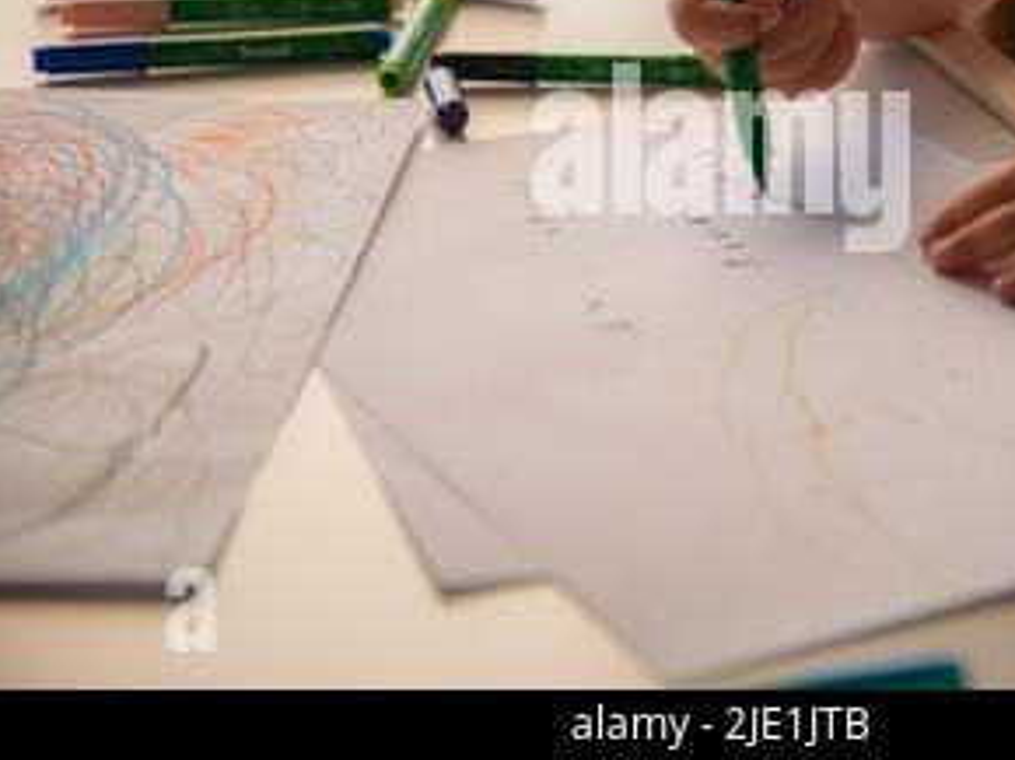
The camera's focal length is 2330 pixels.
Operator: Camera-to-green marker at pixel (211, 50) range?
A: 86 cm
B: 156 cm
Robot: A
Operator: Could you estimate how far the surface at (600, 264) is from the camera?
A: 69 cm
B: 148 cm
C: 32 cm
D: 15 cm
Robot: A
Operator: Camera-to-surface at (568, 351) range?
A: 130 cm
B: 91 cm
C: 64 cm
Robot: C
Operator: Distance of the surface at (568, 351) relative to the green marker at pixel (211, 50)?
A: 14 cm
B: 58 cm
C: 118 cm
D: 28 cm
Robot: D
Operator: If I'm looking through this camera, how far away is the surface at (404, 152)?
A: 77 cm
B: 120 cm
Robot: A
